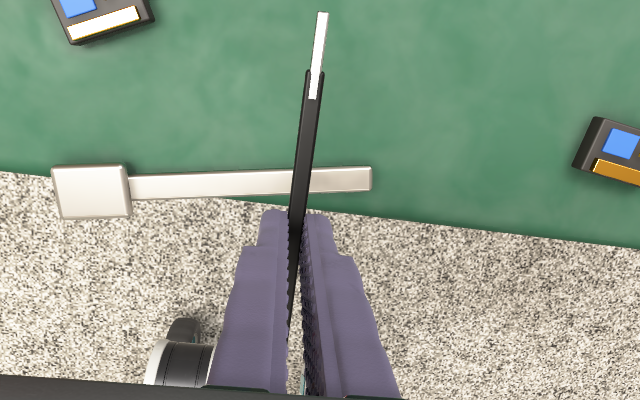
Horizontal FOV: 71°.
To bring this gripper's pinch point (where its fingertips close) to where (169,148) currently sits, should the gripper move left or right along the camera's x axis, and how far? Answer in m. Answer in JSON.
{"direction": "left", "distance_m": 0.083}

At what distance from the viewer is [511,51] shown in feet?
0.909

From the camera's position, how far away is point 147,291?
109.7 centimetres

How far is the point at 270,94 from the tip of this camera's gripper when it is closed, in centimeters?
10.9

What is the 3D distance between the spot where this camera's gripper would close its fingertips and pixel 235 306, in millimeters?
90

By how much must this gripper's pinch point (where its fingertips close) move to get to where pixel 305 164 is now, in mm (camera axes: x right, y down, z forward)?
(6, -32, -13)

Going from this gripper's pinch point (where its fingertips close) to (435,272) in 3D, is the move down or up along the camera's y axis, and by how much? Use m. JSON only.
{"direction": "down", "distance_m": 0.165}

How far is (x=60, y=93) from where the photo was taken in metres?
0.270

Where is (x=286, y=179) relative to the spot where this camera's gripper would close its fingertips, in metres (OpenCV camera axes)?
(-0.009, -0.030, 0.080)

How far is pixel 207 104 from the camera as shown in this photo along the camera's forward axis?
0.277 m

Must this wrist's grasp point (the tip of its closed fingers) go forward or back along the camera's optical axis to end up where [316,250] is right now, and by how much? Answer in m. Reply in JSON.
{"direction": "back", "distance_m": 0.043}

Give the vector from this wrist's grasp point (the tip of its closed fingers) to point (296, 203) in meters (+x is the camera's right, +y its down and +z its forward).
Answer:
(0.002, -0.015, -0.008)

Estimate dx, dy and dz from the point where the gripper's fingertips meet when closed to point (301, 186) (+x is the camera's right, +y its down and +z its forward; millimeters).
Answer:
(4, -23, -10)

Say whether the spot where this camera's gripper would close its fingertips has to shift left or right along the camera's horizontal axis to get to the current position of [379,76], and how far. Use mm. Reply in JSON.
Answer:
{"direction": "right", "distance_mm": 49}

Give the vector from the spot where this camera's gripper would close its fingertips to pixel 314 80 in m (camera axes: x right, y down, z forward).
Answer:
(0.010, -0.066, -0.023)

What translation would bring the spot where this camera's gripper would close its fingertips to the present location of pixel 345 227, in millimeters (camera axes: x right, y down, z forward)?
(73, 49, 869)

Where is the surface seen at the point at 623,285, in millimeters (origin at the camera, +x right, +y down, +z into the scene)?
(785, 221, 1164)

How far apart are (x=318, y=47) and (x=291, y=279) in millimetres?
103
